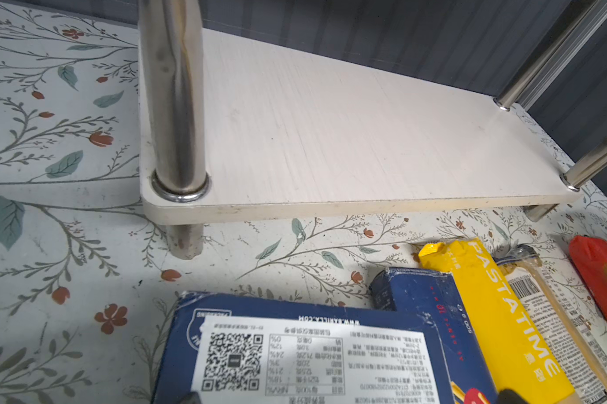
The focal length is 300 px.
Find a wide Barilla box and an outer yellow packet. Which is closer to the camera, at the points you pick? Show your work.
Wide Barilla box: pixel (323, 387), depth: about 13.1 cm
Outer yellow packet: pixel (522, 365), depth: about 24.5 cm
Comparison: 13.1 < 24.5
Closer: wide Barilla box
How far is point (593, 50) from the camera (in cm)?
66.0
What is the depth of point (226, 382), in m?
0.12
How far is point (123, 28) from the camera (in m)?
0.33
